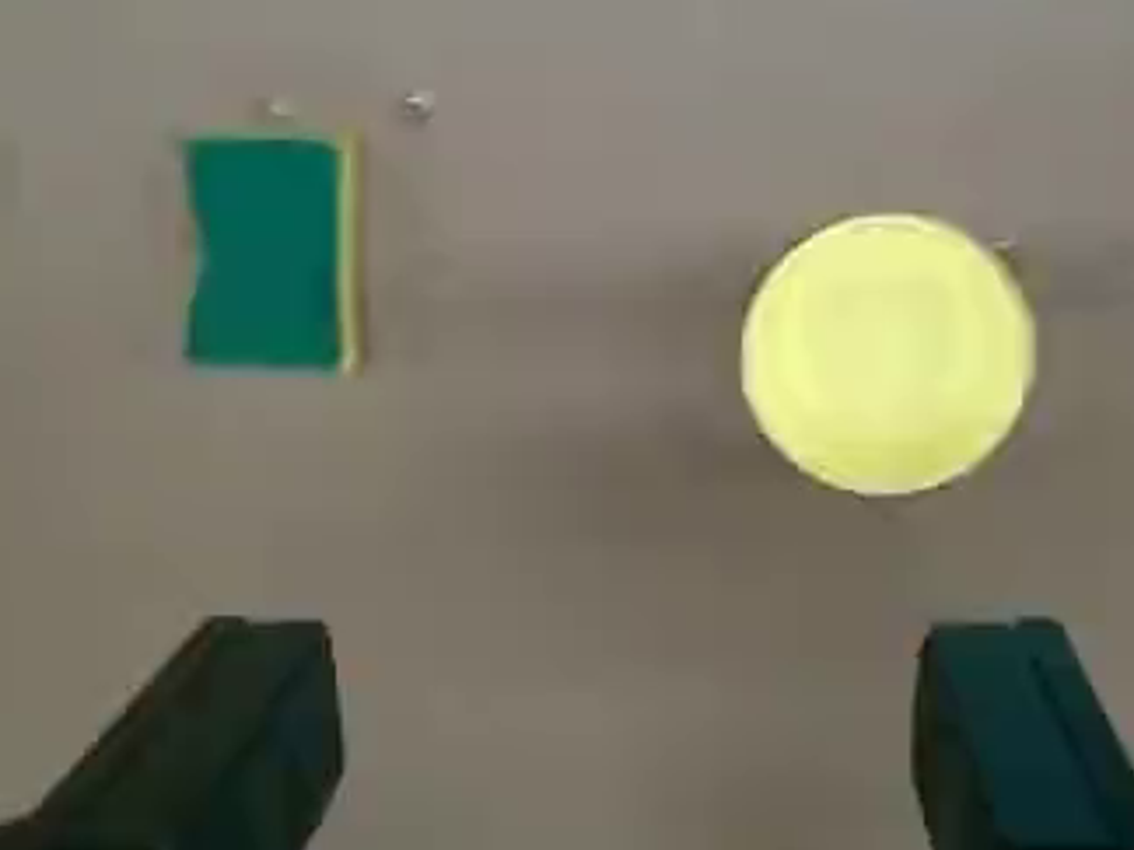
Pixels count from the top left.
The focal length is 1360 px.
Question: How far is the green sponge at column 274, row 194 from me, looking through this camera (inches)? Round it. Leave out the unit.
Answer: 24

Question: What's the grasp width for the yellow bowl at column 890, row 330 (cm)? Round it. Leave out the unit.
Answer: 12

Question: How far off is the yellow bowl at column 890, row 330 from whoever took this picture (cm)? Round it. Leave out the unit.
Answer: 60

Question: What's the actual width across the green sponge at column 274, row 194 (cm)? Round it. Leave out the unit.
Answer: 7

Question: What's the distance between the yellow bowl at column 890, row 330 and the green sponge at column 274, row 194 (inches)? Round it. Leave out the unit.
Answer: 11

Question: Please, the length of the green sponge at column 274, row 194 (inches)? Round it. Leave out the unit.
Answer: 4

